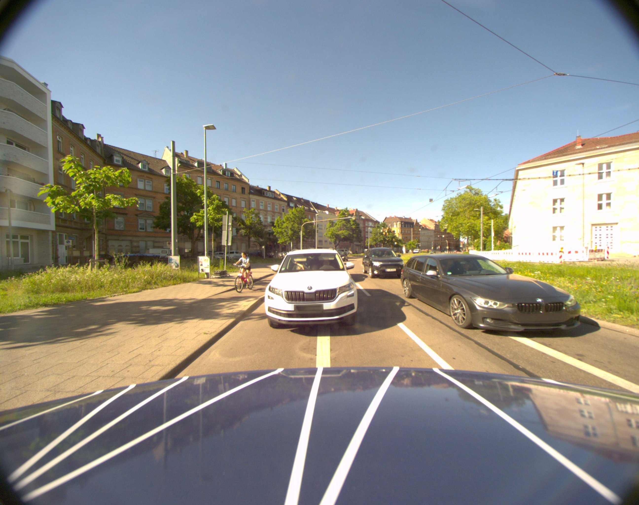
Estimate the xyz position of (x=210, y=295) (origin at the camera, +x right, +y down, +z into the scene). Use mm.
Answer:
(-4277, 1568, 8712)

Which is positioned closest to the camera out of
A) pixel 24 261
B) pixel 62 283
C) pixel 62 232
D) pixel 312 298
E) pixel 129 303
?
pixel 312 298

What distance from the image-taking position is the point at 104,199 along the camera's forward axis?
34.5 feet

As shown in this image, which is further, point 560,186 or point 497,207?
point 497,207

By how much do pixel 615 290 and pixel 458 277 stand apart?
15.6 ft

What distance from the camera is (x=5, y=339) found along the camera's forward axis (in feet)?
13.5

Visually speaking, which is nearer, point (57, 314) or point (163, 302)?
point (57, 314)

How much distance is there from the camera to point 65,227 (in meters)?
25.7

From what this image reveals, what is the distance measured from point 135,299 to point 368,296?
7.89m

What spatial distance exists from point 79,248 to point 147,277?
97.8ft

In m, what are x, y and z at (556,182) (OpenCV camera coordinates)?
(33.08, -10.16, 31.45)

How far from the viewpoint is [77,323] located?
502 centimetres

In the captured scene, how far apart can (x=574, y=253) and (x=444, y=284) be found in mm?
23531

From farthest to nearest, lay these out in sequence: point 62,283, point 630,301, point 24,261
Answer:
point 24,261, point 62,283, point 630,301

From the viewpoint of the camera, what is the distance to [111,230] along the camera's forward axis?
36.0m

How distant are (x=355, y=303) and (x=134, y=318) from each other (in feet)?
17.7

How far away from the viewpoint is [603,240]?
26351 mm

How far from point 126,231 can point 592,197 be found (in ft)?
215

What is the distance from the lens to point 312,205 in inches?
3123

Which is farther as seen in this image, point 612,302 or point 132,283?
point 132,283

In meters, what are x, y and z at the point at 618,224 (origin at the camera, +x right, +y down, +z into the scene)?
(33.66, -3.47, 25.38)

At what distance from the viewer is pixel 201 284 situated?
11.2 metres

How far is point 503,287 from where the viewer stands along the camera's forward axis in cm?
437
